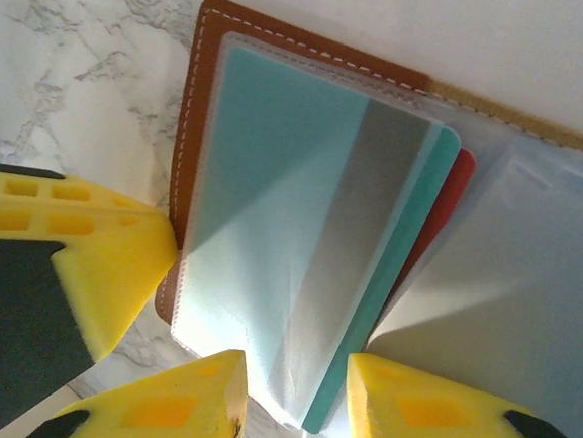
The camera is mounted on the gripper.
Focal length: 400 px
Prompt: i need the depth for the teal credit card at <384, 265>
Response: about 0.082m

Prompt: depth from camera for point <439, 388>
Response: about 0.071m

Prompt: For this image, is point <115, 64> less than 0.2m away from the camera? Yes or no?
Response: yes

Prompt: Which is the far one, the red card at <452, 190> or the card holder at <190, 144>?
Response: the card holder

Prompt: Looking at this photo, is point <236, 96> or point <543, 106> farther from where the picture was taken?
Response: point <236, 96>

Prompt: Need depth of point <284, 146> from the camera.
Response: about 0.089m

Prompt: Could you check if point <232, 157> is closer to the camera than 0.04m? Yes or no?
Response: no

